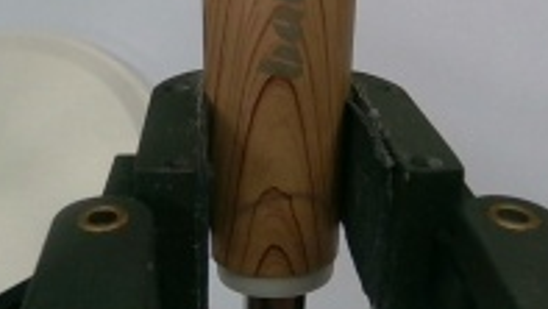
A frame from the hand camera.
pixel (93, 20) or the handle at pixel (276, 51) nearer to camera The handle at pixel (276, 51).
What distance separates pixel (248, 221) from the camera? 95 millimeters.
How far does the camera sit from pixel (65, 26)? 332 millimeters.
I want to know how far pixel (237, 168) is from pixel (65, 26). 275 millimeters.
